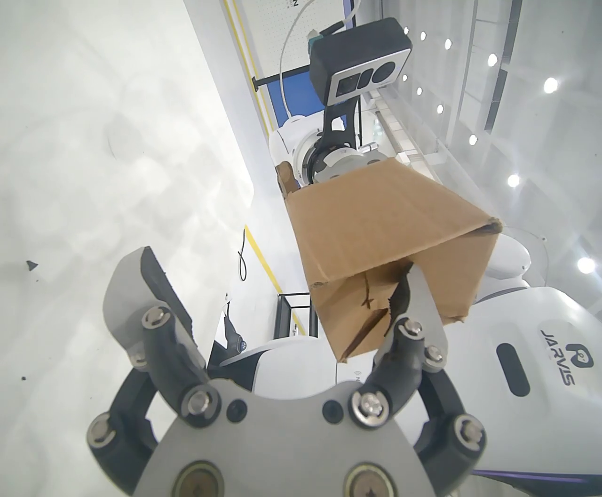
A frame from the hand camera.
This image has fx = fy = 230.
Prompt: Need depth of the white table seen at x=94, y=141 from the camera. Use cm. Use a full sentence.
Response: Looking through the camera, the white table seen at x=94, y=141 is about 21 centimeters away.

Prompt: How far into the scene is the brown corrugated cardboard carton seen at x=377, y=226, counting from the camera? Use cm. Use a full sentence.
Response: The camera depth at the brown corrugated cardboard carton seen at x=377, y=226 is 11 centimeters.

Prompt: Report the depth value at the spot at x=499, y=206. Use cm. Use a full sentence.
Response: The depth of the spot at x=499, y=206 is 391 centimeters.

